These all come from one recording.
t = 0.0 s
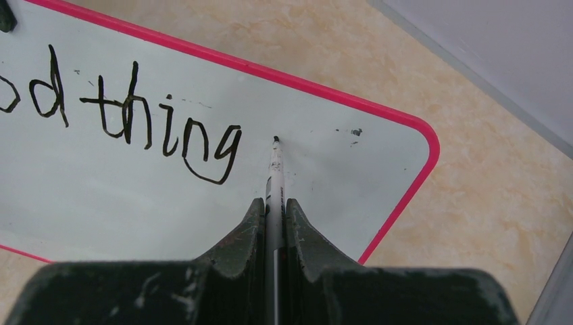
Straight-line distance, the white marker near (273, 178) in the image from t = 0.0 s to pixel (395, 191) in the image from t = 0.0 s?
Around 9.3 cm.

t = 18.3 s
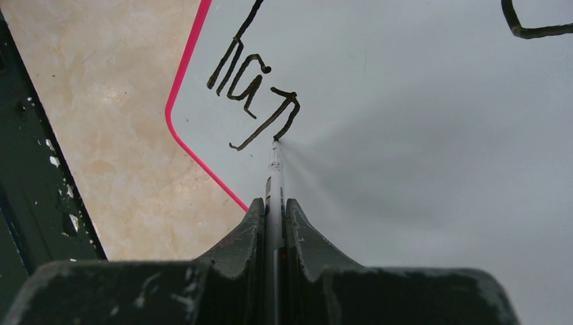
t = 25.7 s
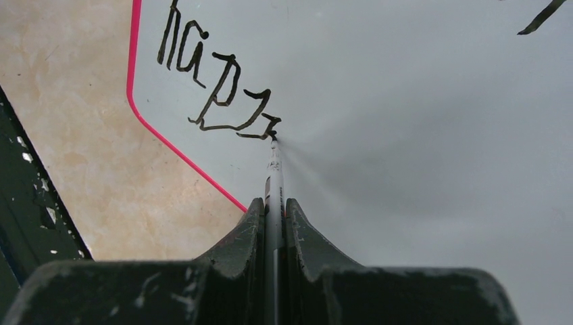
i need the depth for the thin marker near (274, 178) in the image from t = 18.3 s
Around 15.6 cm.

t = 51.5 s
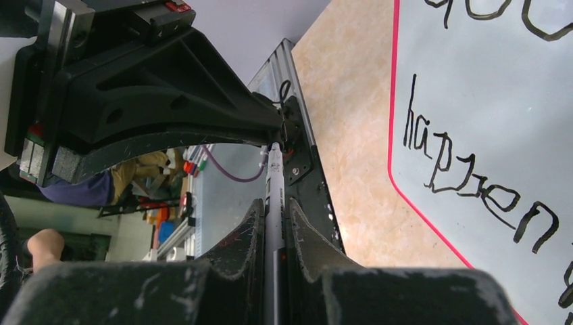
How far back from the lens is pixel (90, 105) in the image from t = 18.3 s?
Around 28.2 cm.

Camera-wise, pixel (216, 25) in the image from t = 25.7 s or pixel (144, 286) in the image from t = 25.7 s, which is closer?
Pixel (144, 286) in the image from t = 25.7 s.

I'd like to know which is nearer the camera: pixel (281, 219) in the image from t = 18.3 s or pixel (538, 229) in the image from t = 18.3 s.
Pixel (281, 219) in the image from t = 18.3 s.

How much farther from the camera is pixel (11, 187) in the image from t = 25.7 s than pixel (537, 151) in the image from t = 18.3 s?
15.5 cm.

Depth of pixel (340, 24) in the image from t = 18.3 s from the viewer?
Around 13.4 cm.

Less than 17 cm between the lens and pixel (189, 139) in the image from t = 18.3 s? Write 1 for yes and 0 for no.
0

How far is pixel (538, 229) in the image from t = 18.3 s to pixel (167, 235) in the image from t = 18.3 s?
Around 28.0 cm.

